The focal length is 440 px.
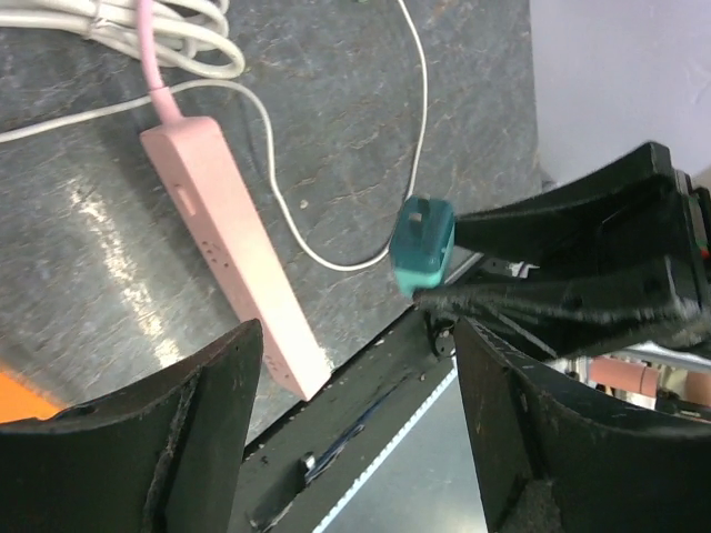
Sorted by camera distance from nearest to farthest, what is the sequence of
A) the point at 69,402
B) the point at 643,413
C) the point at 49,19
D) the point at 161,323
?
the point at 643,413 → the point at 49,19 → the point at 69,402 → the point at 161,323

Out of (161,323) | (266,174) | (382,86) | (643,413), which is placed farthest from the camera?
(382,86)

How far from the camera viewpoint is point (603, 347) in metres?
0.204

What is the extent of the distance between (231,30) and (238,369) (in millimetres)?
245

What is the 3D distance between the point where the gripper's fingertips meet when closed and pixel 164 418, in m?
0.081

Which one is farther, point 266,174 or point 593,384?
point 593,384

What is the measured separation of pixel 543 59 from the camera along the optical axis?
2.116 feet

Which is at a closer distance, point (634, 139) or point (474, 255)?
point (474, 255)

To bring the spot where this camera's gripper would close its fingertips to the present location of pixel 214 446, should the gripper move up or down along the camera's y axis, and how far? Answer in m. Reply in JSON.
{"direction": "down", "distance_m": 0.024}

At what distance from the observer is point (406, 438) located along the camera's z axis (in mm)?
479

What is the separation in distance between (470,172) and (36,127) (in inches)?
16.81

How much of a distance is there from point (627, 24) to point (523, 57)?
0.435 feet

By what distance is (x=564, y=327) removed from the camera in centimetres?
22.4

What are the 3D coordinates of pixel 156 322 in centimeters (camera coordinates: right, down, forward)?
(-12.6, 3.4, 26.6)

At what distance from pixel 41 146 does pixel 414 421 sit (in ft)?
1.382

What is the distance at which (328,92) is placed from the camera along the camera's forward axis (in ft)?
1.129

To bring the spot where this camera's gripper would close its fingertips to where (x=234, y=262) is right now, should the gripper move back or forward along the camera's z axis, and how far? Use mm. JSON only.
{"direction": "forward", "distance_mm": 93}

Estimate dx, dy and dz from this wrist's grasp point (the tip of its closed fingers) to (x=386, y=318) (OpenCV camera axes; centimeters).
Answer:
(2.6, 3.1, 28.4)

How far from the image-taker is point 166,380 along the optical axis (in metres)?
0.089

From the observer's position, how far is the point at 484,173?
21.55 inches

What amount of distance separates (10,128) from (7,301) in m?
0.083

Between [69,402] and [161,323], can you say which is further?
[161,323]

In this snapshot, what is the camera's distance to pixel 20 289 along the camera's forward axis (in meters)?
0.214

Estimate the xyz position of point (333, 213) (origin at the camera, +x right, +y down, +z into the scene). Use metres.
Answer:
(-0.023, -0.045, 0.364)

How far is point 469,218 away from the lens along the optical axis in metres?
0.248

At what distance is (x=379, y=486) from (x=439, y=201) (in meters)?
0.347

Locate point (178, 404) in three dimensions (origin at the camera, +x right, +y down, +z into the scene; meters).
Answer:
(-0.035, 0.026, 0.082)
